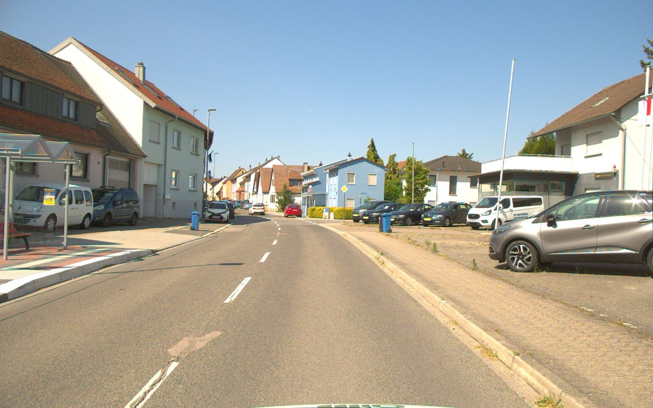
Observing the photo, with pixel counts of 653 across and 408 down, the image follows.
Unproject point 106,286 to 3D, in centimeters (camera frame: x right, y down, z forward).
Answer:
(-417, 151, 1014)

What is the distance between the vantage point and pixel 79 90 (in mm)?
29355

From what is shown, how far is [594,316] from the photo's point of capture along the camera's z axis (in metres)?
6.84

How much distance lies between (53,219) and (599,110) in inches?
1172

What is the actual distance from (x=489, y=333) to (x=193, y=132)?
40.9 m

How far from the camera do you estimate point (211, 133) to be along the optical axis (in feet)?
158

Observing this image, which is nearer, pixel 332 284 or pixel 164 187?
pixel 332 284

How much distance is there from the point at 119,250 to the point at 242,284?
696 centimetres

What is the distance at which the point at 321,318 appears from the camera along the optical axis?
7.29 meters

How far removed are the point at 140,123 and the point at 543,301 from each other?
31.4 metres

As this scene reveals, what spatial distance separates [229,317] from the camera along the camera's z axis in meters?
7.35

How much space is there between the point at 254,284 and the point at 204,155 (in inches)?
1537

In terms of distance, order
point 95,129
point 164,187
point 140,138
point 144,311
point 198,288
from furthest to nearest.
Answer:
1. point 164,187
2. point 140,138
3. point 95,129
4. point 198,288
5. point 144,311

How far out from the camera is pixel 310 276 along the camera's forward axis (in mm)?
11336

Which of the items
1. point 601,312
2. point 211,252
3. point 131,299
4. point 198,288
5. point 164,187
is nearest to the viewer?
point 601,312

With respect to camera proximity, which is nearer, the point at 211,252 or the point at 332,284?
the point at 332,284

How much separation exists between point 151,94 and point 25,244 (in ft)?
82.6

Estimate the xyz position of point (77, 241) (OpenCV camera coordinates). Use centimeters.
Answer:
(-854, 131, 1840)

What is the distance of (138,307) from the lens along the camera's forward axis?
8.11 meters

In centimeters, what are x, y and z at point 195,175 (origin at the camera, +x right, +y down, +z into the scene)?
(-1139, -199, 4595)

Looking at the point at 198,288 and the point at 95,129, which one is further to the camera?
the point at 95,129

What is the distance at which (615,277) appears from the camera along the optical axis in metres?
9.79

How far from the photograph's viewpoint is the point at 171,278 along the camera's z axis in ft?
36.2
